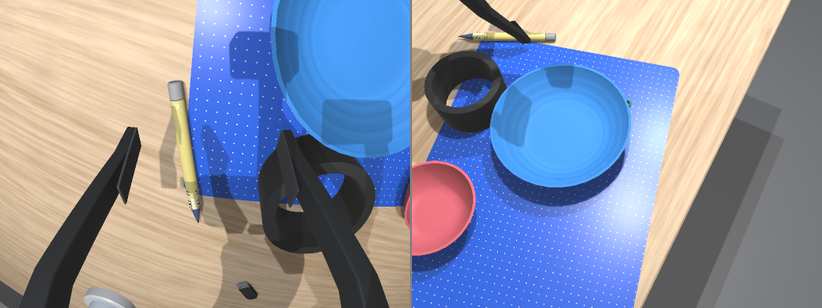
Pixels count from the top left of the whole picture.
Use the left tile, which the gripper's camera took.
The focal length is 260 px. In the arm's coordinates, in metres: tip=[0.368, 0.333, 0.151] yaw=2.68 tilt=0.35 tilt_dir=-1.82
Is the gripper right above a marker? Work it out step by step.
Marker: at (184, 145)
Where the gripper would land: (217, 96)
Error right in the image ≈ -0.025 m
Error up in the image ≈ -0.039 m
Image right, in the arm's axes = (cos(yaw), sin(yaw)) = (cos(2.68), sin(2.68)) = (-0.895, 0.445)
Image up, in the arm's axes = (-sin(yaw), cos(yaw)) = (-0.445, -0.895)
Move = error right × image right + error up × image up = -0.025 × (-0.895, 0.445) + (-0.039) × (-0.445, -0.895) = (0.040, 0.024) m
New position = tip + move = (0.368, 0.333) + (0.040, 0.024) = (0.408, 0.357) m
Length of the move = √(0.040² + 0.024²) = 0.047 m
Lined up (within 0.02 m)? 0.047 ≥ 0.02, so no
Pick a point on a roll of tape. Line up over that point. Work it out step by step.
Roll of tape: at (296, 222)
Where the gripper would land: (217, 96)
Error right in the image ≈ 0.079 m
Error up in the image ≈ -0.112 m
Image right, in the arm's axes = (cos(yaw), sin(yaw)) = (cos(2.68), sin(2.68)) = (-0.895, 0.445)
Image up, in the arm's axes = (-sin(yaw), cos(yaw)) = (-0.445, -0.895)
Move = error right × image right + error up × image up = 0.079 × (-0.895, 0.445) + (-0.112) × (-0.445, -0.895) = (-0.021, 0.135) m
New position = tip + move = (0.368, 0.333) + (-0.021, 0.135) = (0.347, 0.468) m
Length of the move = √((-0.021)² + 0.135²) = 0.137 m
Lined up before the move (within 0.02 m)? 0.137 ≥ 0.02, so no
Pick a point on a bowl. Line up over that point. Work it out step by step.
Bowl: at (366, 41)
Where the gripper would land: (217, 96)
Error right in the image ≈ 0.118 m
Error up in the image ≈ 0.053 m
Image right, in the arm's axes = (cos(yaw), sin(yaw)) = (cos(2.68), sin(2.68)) = (-0.895, 0.445)
Image up, in the arm's axes = (-sin(yaw), cos(yaw)) = (-0.445, -0.895)
Move = error right × image right + error up × image up = 0.118 × (-0.895, 0.445) + 0.053 × (-0.445, -0.895) = (-0.129, 0.005) m
New position = tip + move = (0.368, 0.333) + (-0.129, 0.005) = (0.239, 0.338) m
Length of the move = √((-0.129)² + 0.005²) = 0.129 m
Lined up before the move (within 0.02 m)? 0.129 ≥ 0.02, so no
